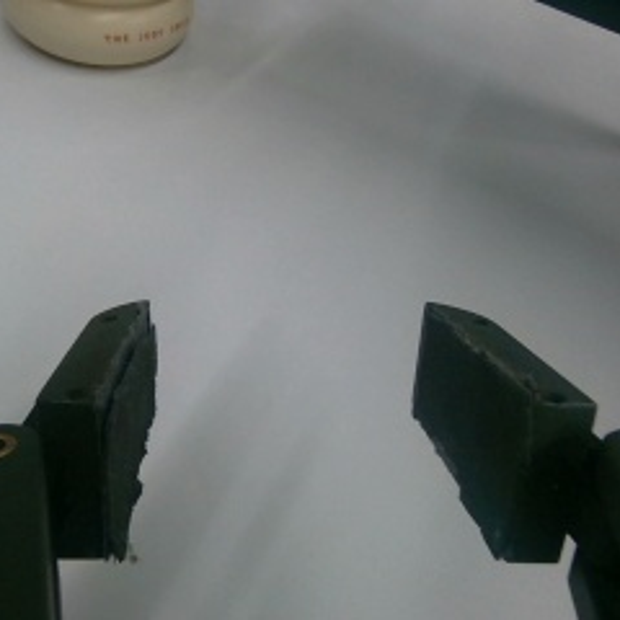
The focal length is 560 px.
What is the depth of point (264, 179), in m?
0.267
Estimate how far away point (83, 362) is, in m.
0.080
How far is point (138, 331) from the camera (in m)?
0.094
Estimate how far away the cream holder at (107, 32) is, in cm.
28.8
